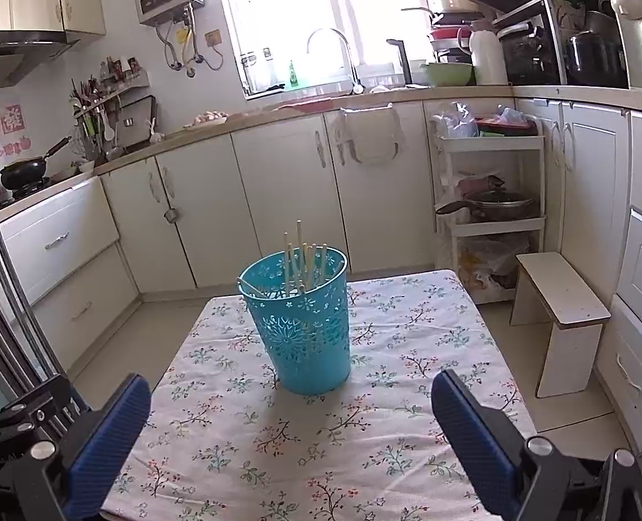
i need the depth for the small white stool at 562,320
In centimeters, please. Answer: Approx. 66.8 centimeters
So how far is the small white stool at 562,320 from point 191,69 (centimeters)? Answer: Approx. 198.5 centimeters
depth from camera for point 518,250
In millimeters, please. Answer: Approx. 1111 millimeters
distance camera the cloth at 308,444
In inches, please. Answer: Approx. 13.7 inches
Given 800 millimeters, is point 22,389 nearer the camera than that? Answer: Yes
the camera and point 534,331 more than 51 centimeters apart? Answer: Yes
